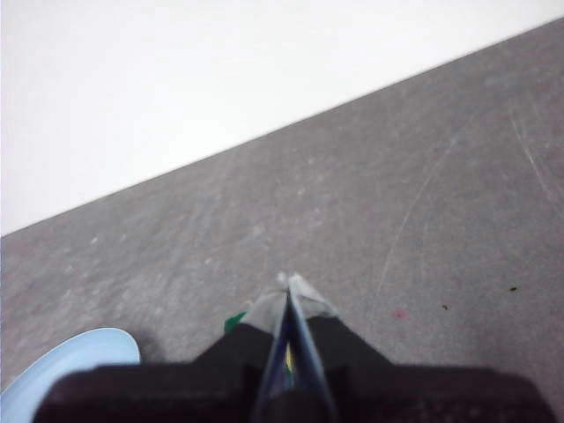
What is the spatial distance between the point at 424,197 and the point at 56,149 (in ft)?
2.488

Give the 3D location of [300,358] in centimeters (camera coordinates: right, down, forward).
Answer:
(0.3, 3.7, 9.9)

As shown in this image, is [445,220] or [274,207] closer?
[445,220]

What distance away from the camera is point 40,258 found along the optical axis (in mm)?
762

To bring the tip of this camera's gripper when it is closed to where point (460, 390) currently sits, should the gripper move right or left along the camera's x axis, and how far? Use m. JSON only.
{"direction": "right", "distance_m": 0.023}

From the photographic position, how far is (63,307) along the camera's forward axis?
0.577 meters

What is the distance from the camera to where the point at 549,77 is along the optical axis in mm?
527

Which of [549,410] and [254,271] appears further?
[254,271]

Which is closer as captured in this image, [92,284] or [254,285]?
[254,285]

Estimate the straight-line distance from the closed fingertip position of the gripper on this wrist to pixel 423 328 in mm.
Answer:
221

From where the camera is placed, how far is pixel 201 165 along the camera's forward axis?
31.97 inches

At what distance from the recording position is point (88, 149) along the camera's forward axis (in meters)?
0.835

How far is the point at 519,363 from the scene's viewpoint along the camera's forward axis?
26.6cm

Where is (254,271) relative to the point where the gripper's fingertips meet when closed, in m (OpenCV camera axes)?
(-0.040, 0.045, 0.326)

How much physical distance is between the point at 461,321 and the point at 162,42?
2.178ft

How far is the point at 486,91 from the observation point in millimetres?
570

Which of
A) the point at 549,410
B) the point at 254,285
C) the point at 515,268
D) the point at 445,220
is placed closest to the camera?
the point at 549,410

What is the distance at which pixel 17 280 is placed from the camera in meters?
0.722

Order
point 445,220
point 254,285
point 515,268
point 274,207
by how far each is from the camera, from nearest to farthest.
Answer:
1. point 515,268
2. point 445,220
3. point 254,285
4. point 274,207

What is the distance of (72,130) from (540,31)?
0.879 meters

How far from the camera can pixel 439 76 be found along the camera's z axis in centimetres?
68.1

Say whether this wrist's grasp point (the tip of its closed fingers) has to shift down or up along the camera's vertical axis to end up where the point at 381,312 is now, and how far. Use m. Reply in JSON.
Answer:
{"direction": "down", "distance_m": 0.062}

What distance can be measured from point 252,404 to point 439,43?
75.3 cm

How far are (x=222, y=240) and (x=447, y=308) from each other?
31.4cm

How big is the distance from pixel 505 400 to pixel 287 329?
0.213ft

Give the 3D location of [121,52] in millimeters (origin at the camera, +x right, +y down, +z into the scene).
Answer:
(-304, -287, 724)

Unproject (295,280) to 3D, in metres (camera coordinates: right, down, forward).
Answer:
(0.002, 0.023, 0.130)
